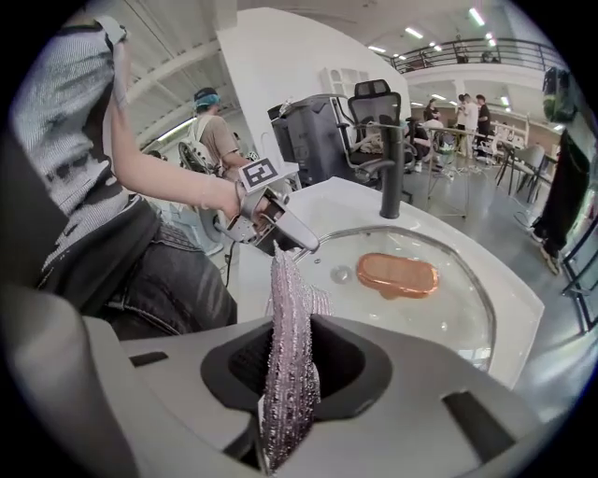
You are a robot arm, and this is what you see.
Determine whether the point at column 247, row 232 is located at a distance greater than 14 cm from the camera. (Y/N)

Y

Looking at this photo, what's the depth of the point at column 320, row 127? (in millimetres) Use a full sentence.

Relative to the camera, the point at column 320, row 127 sits at a depth of 1070 mm.

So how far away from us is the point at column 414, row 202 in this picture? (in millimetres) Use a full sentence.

Seen from the camera, the point at column 414, row 202 lies at a depth of 1110 mm.

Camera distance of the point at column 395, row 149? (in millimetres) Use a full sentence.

The depth of the point at column 395, row 149 is 193 mm.

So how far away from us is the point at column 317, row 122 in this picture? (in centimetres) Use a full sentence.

The z-distance from the camera to the point at column 317, row 122 is 104.1 cm.

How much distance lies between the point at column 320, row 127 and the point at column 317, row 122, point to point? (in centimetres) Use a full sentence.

The vector from the point at column 320, row 127 to the point at column 317, row 122 has a length of 4.9 cm.

